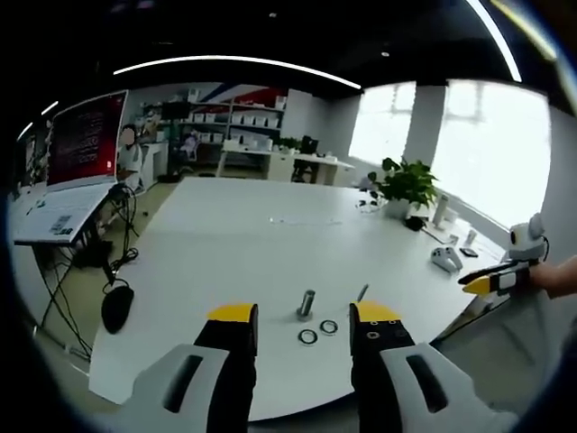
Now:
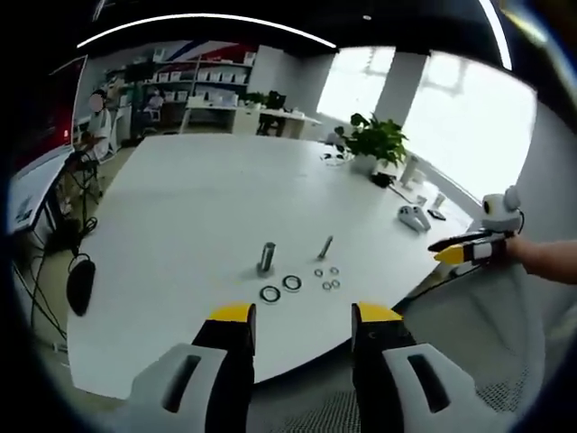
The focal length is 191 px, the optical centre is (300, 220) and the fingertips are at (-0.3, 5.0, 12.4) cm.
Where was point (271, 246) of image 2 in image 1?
[311, 293]
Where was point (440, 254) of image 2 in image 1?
[467, 286]
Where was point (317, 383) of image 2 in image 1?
[340, 422]
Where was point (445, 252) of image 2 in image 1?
[473, 283]
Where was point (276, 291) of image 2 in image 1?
[313, 334]
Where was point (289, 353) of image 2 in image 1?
[320, 389]
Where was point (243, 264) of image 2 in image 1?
[284, 308]
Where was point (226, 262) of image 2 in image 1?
[267, 305]
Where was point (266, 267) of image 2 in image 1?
[305, 312]
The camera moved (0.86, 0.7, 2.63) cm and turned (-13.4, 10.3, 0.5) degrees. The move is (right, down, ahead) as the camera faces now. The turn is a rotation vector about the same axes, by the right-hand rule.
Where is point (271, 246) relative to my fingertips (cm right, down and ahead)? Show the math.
Match in image 1: (311, 293)
Lens distortion: small
With the camera's turn undone = (311, 293) rotated by (13.4, -10.3, -0.5) degrees = (277, 245)
Disparity in x = 277 - 271 = 6 px, too small to triangulate
Estimated depth ≈ 30.0 cm
Right of the camera = (x - centre x) · depth / focal length = (271 - 300) · 30.0 / 191 = -4.6 cm
Down from the camera = (y - centre y) · depth / focal length = (246 - 220) · 30.0 / 191 = 4.1 cm
From the fingertips = (right, down, depth) - fingertips = (-4.6, 4.1, 30.0) - (-0.3, 5.0, 12.4) = (-4.3, -0.9, 17.6) cm
Between the fingers? no
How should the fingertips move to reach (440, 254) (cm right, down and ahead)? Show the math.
Match in image 1: (467, 286)
Lens distortion: too large to triangulate
Estimated depth ≈ 23.5 cm
Right of the camera ≈ 21.7 cm
Down from the camera ≈ 5.3 cm
From the fingertips = (right, down, depth) - fingertips = (21.7, 5.3, 23.5) - (-0.3, 5.0, 12.4) = (22.0, 0.3, 11.1) cm
Between the fingers? no
